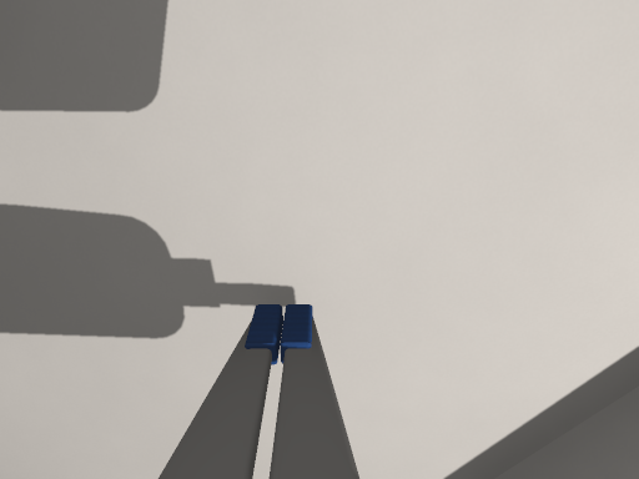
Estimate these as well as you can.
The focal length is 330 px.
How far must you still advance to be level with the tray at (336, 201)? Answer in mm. That'd be 10 mm.
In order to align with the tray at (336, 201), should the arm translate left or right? From what I can see, right.
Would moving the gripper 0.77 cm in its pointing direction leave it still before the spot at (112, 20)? yes
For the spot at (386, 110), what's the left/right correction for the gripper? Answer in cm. Maybe 2.7 cm right.
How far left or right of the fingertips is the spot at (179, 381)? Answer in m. Just about 0.039 m left.
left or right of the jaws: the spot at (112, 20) Left!
